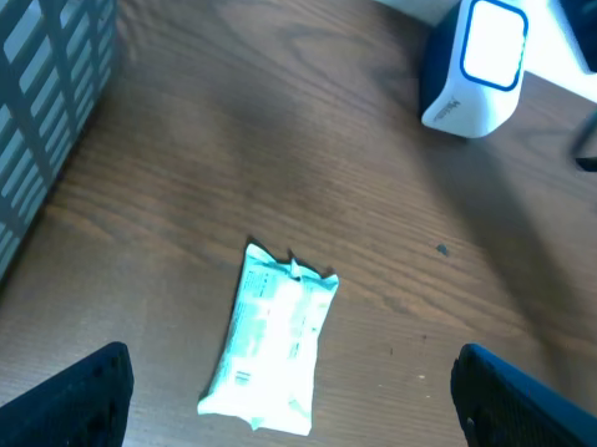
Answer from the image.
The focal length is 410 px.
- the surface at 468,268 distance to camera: 0.423 m
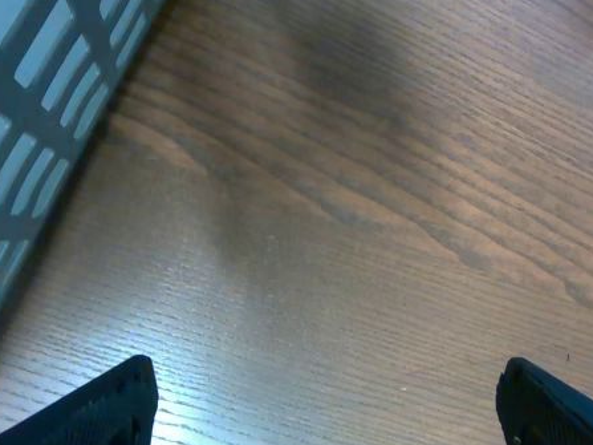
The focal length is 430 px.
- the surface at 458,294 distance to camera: 0.262 m
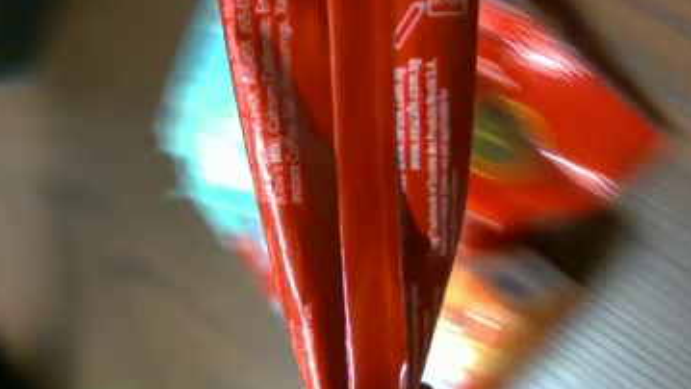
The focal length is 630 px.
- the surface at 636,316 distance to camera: 0.193 m
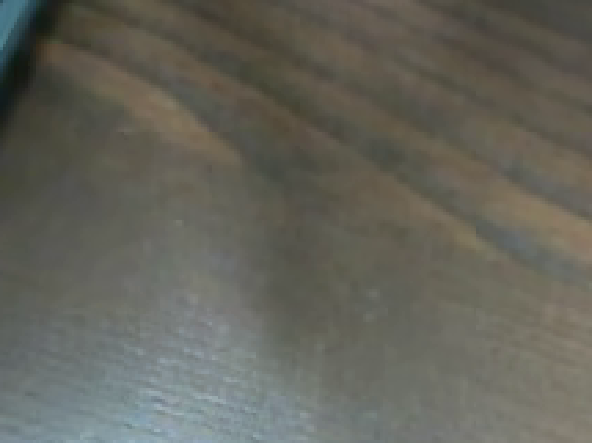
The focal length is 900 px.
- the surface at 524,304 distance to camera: 0.247 m
